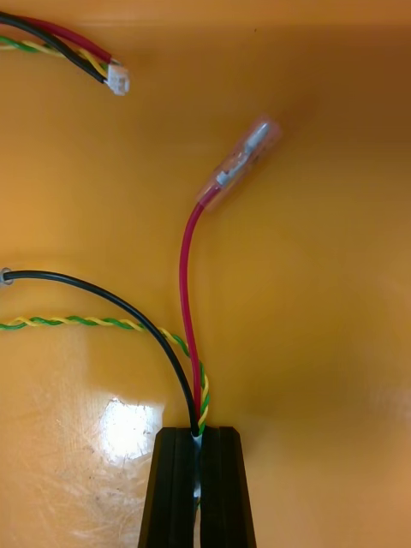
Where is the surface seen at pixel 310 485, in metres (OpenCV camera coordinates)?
(0.034, 0.064, 0.101)

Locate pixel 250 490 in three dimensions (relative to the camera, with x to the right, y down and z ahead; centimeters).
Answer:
(1.6, 6.7, 10.3)

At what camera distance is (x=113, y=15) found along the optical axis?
0.231 feet

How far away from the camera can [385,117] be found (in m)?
0.073

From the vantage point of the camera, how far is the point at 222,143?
0.077 m

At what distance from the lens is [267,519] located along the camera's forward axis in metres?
0.106

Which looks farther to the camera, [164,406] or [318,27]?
[164,406]

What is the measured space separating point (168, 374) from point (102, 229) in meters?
0.043

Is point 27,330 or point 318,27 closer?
point 318,27

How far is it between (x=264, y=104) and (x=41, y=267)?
0.068 meters

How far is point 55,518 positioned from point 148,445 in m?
0.046

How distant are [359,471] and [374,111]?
0.320 ft

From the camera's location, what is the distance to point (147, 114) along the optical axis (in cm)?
7.7

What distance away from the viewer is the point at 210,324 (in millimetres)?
89

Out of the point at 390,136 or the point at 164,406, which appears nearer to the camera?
the point at 390,136

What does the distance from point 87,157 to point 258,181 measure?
4.1 cm

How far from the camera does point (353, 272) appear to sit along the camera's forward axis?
83 mm

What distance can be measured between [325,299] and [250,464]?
0.055 metres

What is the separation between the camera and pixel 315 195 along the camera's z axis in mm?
79

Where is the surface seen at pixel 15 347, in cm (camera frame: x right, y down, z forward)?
(-5.2, 2.1, 9.5)

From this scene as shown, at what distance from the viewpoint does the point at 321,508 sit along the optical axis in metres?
0.103
